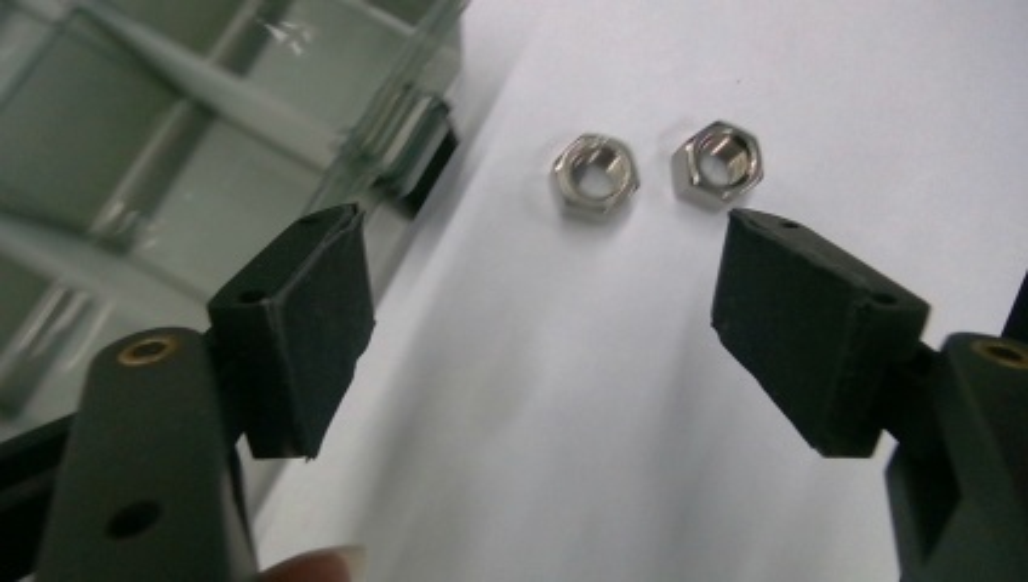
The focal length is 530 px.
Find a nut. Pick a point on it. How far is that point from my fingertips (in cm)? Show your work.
Where the fingertips would meet: at (537, 268), depth ≈ 10.8 cm
Nut: at (595, 151), depth ≈ 14.2 cm
Ahead = object depth - fingertip depth = 14.2 - 10.8 = 3.4 cm
Right of the fingertips ≈ 1.7 cm
Down from the fingertips ≈ -3.3 cm
Distance = √(ahead² + right² + down²) = √(3.4² + 1.7² + (-3.3)²) = 5.0 cm
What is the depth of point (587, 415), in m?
0.143
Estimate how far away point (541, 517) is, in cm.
13.9
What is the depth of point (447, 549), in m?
0.137
